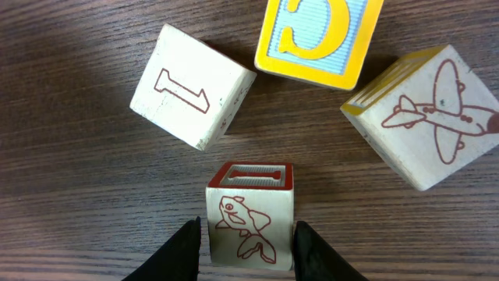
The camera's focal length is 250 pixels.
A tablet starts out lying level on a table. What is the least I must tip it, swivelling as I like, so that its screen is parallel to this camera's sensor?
16 deg.
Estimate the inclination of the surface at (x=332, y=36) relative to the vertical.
89 deg.
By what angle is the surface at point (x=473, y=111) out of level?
1 deg.
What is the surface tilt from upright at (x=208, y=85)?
89 deg.
